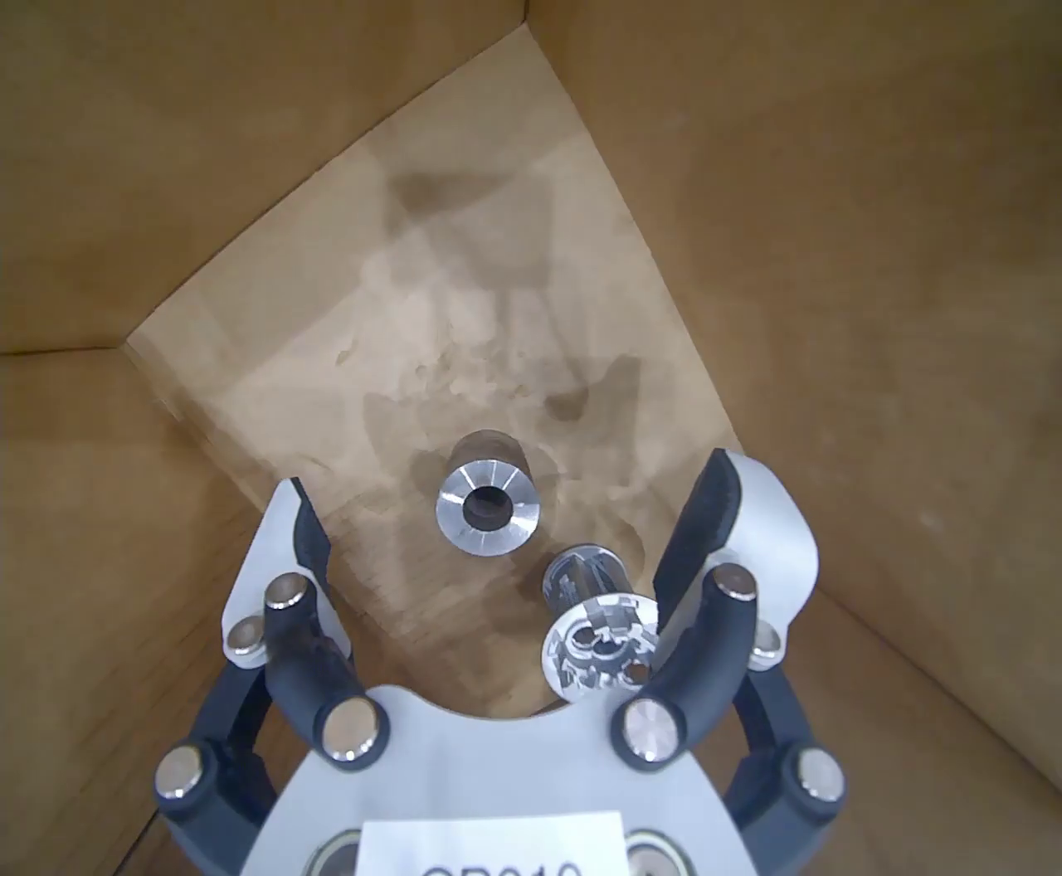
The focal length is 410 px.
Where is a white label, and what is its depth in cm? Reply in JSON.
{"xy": [494, 843], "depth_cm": 5.3}
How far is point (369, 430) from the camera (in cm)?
19.4
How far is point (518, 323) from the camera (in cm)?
18.3
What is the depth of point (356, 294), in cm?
17.6
